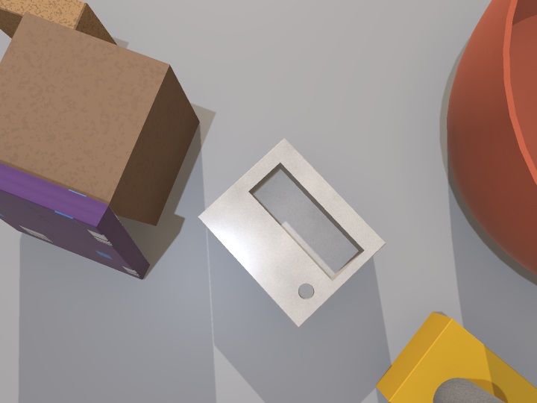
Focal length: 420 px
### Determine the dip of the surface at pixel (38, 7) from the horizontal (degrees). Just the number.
0

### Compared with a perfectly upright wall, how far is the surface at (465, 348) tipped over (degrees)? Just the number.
90

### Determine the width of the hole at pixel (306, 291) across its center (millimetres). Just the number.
9

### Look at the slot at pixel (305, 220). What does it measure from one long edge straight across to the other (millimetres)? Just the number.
26

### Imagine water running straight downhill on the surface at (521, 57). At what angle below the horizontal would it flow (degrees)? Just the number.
0

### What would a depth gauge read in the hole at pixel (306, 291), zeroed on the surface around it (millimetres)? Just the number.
4

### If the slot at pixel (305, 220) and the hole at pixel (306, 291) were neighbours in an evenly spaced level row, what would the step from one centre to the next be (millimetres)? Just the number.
41

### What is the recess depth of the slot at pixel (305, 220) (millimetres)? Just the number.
16

